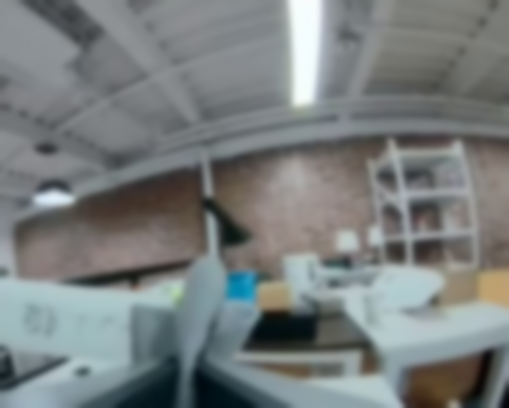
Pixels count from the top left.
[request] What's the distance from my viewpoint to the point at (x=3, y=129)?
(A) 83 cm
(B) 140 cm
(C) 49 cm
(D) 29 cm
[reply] B
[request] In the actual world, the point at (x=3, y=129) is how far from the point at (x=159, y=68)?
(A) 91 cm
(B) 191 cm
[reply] B
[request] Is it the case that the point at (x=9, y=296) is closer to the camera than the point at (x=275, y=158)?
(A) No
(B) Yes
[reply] B
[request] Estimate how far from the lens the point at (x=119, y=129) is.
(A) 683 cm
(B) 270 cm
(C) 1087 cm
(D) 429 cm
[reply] B
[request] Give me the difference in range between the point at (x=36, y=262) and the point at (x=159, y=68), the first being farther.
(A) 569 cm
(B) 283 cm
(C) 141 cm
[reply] C
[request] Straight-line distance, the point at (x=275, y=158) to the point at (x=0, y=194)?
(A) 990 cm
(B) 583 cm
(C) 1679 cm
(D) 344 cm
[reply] B
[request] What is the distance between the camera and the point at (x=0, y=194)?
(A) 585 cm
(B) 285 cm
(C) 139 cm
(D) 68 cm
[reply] B
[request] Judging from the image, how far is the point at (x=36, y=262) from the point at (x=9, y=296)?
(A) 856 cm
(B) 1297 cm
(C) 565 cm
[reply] C
